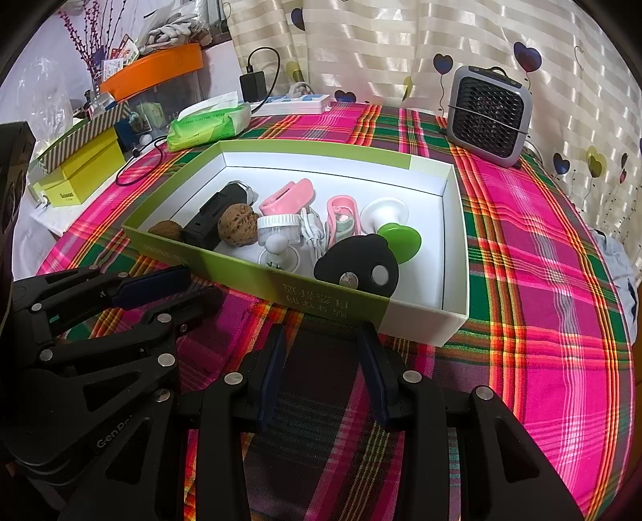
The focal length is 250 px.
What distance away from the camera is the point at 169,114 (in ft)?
1.360

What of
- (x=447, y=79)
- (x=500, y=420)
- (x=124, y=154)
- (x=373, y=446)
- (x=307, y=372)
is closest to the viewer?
(x=500, y=420)

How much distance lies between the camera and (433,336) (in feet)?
0.364

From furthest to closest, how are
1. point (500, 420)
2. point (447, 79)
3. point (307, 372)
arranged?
point (447, 79) → point (307, 372) → point (500, 420)

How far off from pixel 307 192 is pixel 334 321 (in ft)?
0.337

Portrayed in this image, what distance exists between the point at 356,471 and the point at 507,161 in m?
0.374

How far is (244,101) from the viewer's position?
408 millimetres

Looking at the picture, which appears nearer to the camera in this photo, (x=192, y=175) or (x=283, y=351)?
(x=283, y=351)

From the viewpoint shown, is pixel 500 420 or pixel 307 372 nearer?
pixel 500 420

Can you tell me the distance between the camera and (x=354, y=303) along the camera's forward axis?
111mm

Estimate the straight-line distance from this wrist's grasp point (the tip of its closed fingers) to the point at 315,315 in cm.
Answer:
1.3

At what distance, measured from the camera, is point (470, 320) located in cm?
12.6

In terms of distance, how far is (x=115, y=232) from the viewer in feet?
0.676

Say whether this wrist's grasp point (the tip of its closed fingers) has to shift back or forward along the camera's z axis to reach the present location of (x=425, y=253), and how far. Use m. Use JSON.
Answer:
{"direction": "forward", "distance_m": 0.031}

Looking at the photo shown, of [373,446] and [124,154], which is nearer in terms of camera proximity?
[373,446]

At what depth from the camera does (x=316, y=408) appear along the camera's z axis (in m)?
0.104

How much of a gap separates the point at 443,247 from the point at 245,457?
179 mm

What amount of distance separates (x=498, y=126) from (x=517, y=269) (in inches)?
8.60

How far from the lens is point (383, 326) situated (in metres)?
0.119

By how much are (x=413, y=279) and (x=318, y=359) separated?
0.075 metres

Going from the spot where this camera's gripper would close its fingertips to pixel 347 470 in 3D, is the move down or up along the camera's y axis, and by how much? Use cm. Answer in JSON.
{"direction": "down", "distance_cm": 5.5}

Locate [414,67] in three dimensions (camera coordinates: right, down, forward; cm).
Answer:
(17.7, -37.8, 32.2)

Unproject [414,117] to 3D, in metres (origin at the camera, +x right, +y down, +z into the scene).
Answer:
(0.179, -0.287, 0.380)

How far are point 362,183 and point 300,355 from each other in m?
0.160

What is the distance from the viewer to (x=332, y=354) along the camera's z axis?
0.400ft

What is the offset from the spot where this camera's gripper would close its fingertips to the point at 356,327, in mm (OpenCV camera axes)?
(18, -5, 0)

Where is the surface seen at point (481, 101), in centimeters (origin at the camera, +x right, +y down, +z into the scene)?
(21.2, -21.9, 21.3)
